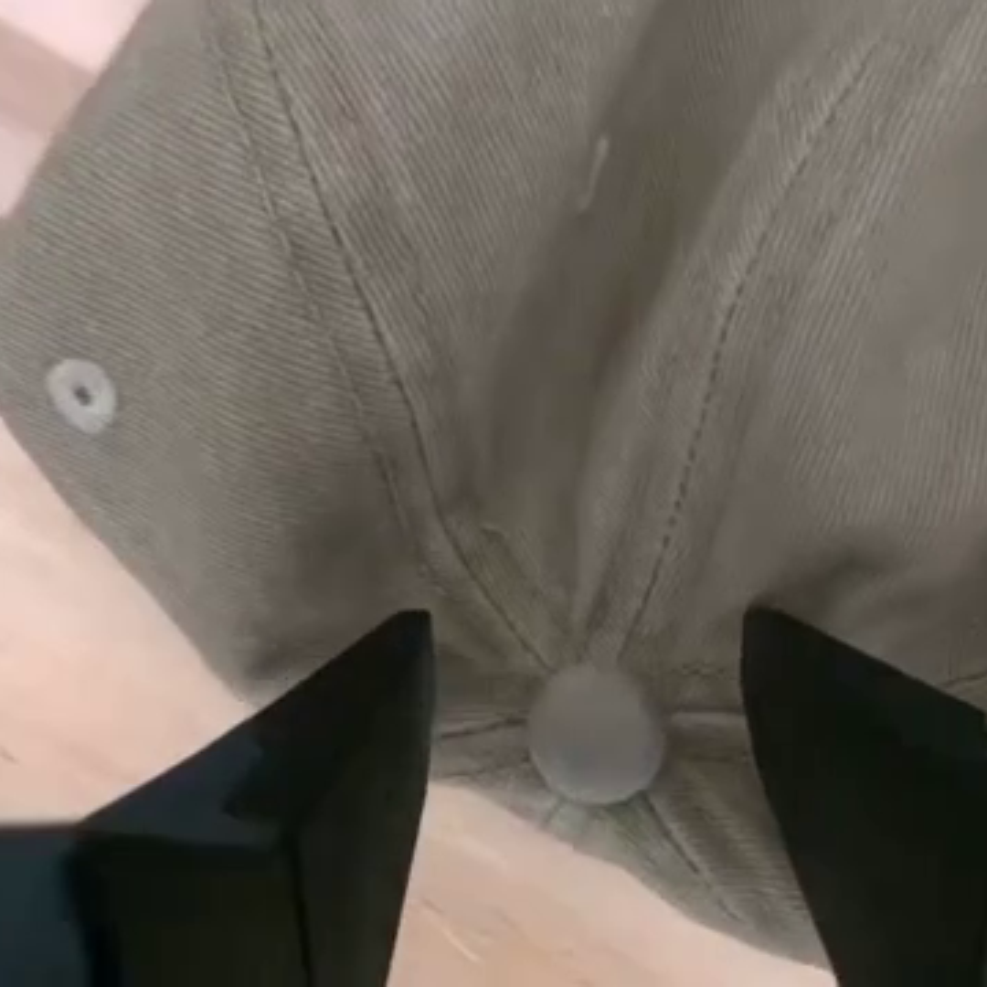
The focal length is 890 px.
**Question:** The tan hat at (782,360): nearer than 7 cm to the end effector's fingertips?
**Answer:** yes

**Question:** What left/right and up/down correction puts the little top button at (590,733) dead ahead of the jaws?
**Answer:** left: 0.0 cm; down: 1.1 cm

